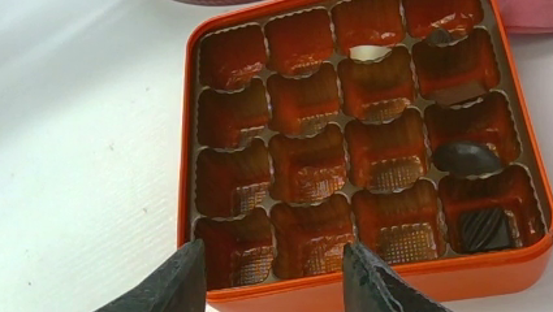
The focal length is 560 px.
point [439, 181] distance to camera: 282 mm
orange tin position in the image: [458, 281]
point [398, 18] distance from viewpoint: 349 mm
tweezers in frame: No
